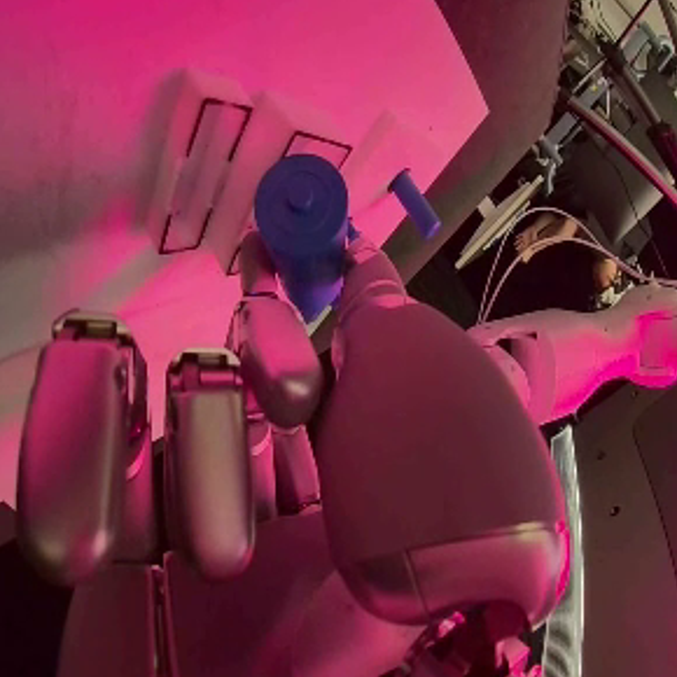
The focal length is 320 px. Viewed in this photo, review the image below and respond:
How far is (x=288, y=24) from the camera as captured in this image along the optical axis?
3.35 inches

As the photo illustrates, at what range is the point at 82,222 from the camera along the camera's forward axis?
0.08 metres

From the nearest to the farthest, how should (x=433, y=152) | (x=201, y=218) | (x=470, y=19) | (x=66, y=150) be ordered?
1. (x=66, y=150)
2. (x=201, y=218)
3. (x=470, y=19)
4. (x=433, y=152)

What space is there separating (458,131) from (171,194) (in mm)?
260

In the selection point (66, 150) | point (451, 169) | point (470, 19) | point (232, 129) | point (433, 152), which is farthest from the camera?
point (451, 169)

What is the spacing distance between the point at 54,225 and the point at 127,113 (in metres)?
0.04

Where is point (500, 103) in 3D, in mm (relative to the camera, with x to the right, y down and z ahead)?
(174, -196, 271)

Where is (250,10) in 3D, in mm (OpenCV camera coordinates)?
(-26, -81, 73)

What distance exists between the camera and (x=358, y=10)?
0.10 metres

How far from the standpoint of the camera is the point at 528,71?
0.824 ft

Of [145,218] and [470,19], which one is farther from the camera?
[470,19]

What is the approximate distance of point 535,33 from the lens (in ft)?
0.64

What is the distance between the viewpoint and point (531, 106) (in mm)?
346

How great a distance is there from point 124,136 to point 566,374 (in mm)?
425

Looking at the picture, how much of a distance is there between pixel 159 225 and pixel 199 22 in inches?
2.37

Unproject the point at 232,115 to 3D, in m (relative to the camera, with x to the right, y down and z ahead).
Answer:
(-0.033, -0.057, 0.087)

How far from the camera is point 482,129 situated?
0.964 ft

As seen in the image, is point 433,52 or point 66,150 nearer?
point 66,150

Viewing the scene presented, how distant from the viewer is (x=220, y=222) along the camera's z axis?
0.395 ft

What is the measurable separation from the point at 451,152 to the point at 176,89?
27.7 centimetres

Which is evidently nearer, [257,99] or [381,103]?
[257,99]

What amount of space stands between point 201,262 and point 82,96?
0.321 ft

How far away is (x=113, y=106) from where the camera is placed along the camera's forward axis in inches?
2.58
